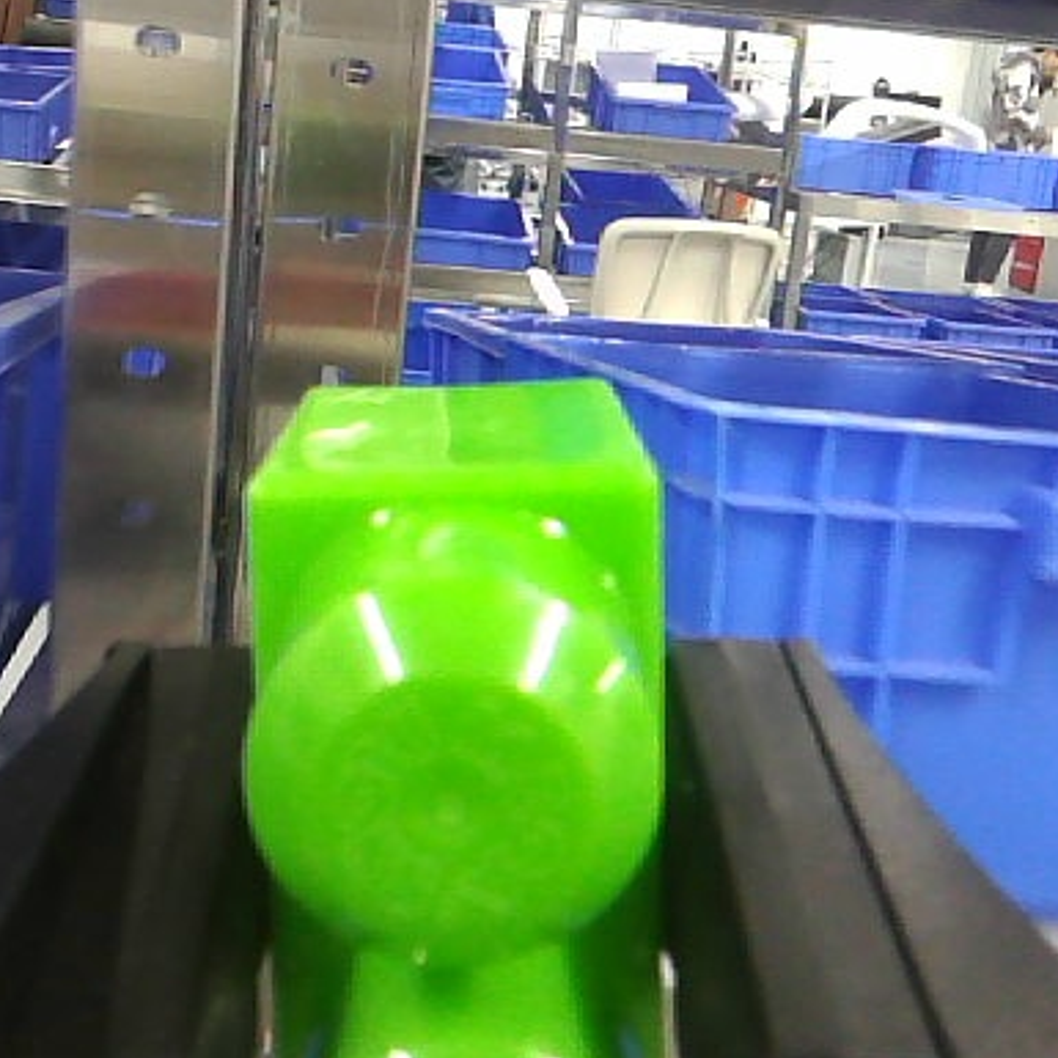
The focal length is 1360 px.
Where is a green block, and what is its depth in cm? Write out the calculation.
Location: (449, 542)
Edge pixels: (248, 722), (663, 722)
Span in the image = 663 - 248 = 415 px
Physical span: about 2.7 cm
Distance from the camera = focal length * physical span / span in the image = 1360 * 2.7 / 415 = 8.8 cm
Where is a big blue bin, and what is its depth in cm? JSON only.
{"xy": [1020, 572], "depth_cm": 42.3}
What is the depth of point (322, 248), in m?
0.423
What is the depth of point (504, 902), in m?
0.085
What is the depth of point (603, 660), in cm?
8.7
